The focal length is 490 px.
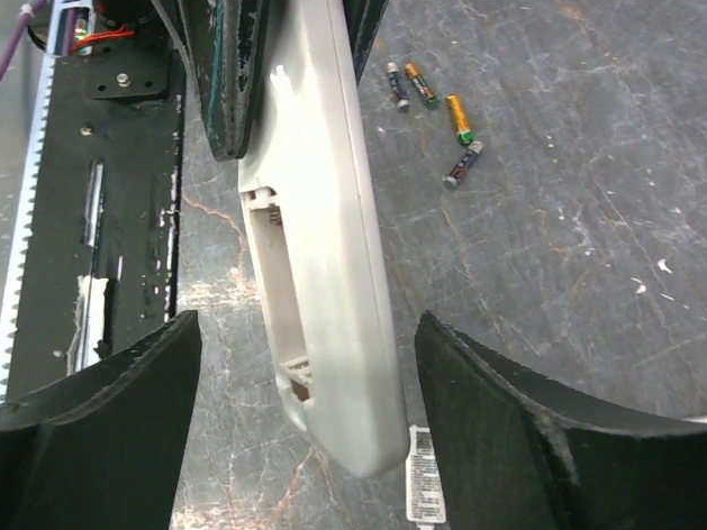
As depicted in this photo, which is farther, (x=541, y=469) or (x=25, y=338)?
(x=25, y=338)

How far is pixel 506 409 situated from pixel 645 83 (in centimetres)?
42.4

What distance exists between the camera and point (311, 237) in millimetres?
109

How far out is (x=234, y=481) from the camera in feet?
1.014

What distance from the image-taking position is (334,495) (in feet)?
1.012

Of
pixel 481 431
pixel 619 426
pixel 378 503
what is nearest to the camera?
pixel 619 426

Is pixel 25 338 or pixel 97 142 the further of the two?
pixel 97 142

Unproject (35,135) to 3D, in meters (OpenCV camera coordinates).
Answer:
(-0.265, -0.108, 0.382)

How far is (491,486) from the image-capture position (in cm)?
8.8

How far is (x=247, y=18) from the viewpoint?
0.094 meters

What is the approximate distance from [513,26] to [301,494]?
1.334ft

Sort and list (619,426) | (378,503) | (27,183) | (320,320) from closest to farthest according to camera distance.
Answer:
(619,426), (320,320), (378,503), (27,183)

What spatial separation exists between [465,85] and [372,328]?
346 millimetres

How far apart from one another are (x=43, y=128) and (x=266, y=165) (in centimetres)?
37.2

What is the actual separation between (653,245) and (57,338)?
433 mm

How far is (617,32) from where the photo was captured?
424mm

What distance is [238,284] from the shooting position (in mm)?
350

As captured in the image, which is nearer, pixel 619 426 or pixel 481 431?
pixel 619 426

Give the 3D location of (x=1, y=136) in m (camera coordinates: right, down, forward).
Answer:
(-0.295, -0.108, 0.381)

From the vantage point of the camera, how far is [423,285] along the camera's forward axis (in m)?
0.352

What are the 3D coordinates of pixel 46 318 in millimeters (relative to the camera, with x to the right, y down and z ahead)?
(-223, 39, 334)

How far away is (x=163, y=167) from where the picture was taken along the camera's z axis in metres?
0.376

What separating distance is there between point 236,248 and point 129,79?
17.9 centimetres
